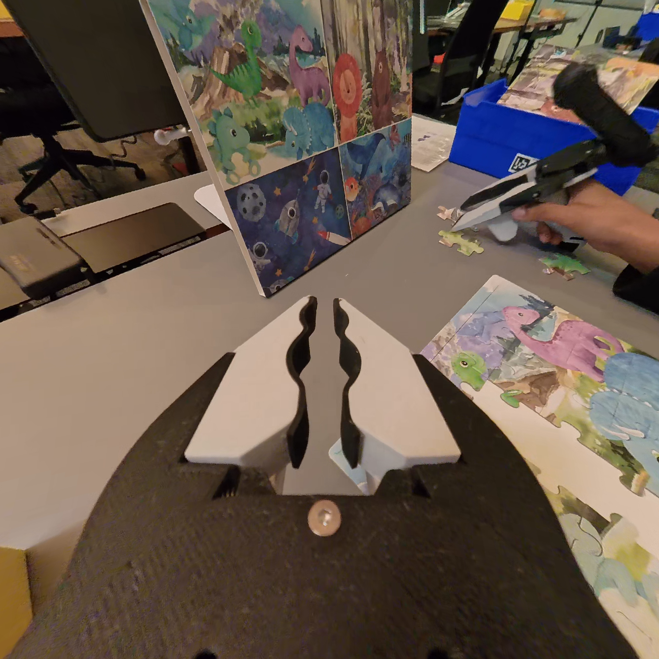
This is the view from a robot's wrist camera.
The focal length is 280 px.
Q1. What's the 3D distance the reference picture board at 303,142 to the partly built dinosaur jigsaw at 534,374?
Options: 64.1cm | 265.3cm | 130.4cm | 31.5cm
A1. 31.5cm

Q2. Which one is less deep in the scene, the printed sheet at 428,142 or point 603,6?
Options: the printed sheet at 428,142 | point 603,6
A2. the printed sheet at 428,142

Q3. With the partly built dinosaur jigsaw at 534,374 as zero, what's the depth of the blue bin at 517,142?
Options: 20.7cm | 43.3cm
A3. 20.7cm

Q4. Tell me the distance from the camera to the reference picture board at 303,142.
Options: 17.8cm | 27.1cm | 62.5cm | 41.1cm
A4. 27.1cm

